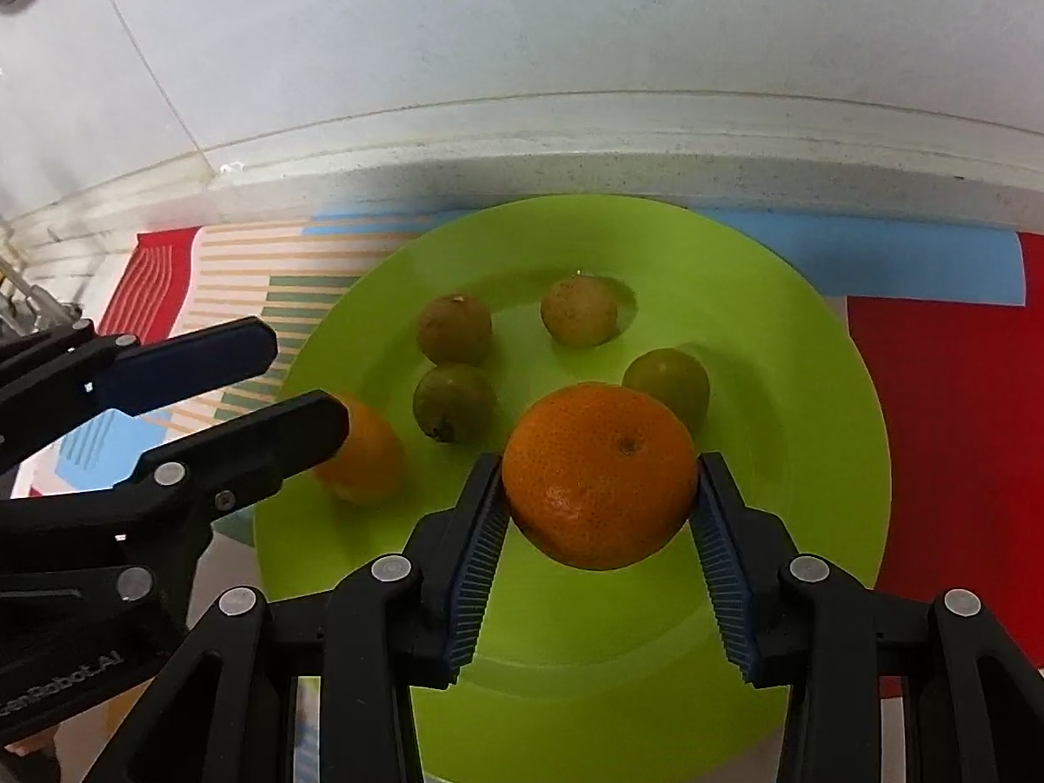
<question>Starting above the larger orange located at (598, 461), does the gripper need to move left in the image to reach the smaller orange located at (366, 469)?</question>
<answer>Yes.</answer>
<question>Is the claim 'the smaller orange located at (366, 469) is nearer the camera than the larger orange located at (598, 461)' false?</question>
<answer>Yes.</answer>
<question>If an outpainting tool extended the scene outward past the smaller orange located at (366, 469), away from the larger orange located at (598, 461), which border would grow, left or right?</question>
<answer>Left.</answer>
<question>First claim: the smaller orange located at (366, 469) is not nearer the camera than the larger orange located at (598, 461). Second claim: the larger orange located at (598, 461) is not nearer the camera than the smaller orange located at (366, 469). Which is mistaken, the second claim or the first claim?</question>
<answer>The second claim.</answer>
